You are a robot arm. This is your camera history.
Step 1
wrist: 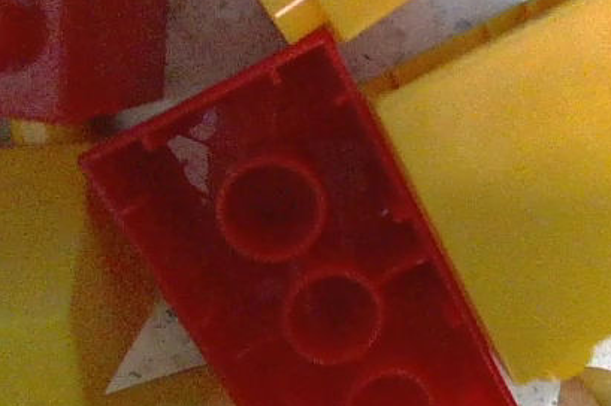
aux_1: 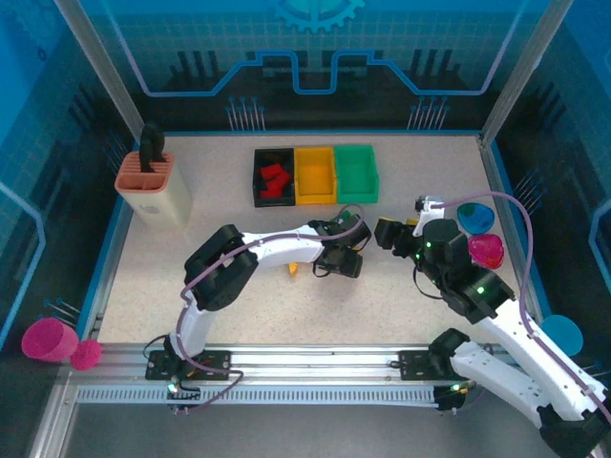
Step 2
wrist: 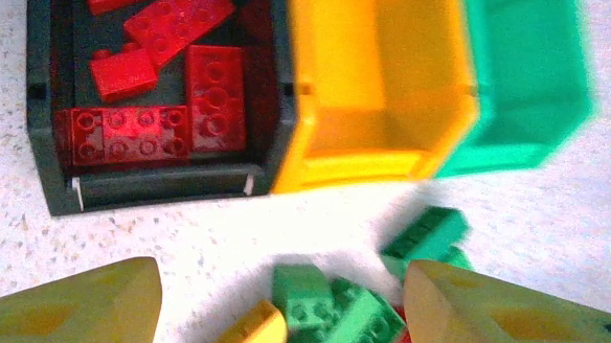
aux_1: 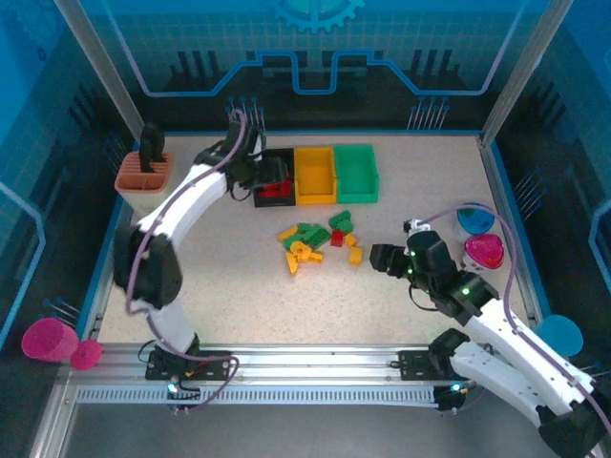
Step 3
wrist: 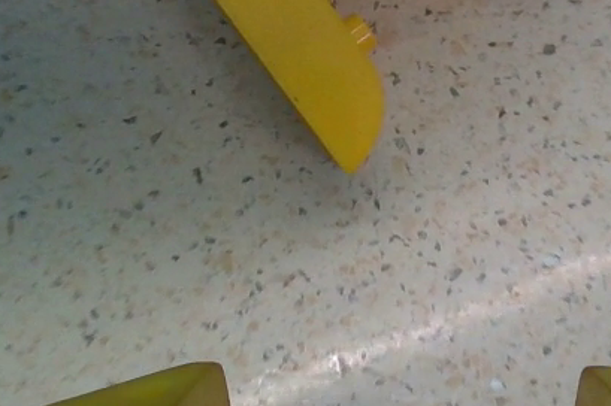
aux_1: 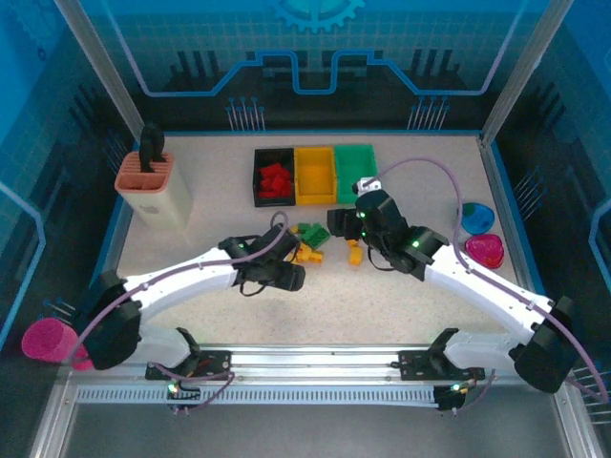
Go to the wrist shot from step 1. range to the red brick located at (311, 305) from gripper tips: 29 mm
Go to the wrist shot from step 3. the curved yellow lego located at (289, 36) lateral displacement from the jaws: left by 24 mm
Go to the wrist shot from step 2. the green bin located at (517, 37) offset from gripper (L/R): right by 199 mm
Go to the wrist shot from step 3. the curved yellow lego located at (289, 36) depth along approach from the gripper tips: 56 mm
